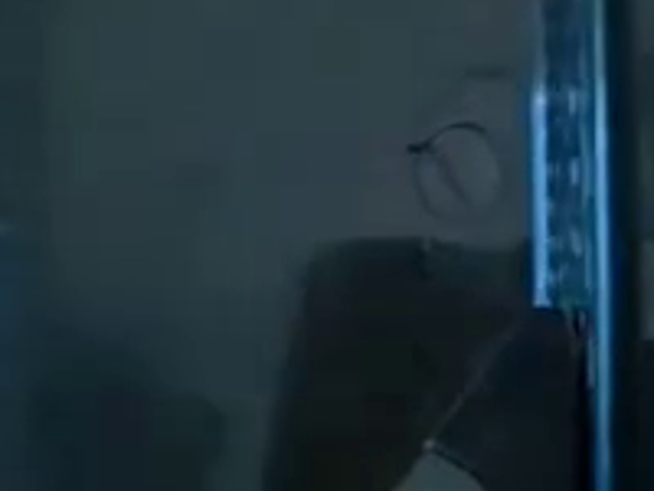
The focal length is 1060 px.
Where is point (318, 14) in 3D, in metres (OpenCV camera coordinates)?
(-0.001, -0.043, 0.195)

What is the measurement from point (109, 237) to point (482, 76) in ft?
0.26

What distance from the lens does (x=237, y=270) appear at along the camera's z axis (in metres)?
0.20

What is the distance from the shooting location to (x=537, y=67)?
179mm

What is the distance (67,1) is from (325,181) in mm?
67

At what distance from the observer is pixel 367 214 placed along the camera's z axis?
0.19 m

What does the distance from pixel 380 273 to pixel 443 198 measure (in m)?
0.02

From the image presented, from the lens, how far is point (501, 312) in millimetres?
181

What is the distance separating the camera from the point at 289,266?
0.643ft

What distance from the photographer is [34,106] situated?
21.7 cm

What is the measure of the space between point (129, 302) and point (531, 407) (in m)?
0.14

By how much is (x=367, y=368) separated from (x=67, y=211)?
2.72 inches

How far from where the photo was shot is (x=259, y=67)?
0.654 feet

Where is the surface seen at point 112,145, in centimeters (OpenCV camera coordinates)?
(-4.1, -2.0, 21.0)

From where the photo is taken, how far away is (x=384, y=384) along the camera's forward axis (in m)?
0.19

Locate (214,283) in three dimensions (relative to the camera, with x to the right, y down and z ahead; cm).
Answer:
(-2.0, 0.7, 20.2)

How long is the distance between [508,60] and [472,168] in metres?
0.02

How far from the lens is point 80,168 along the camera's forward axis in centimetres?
21.3
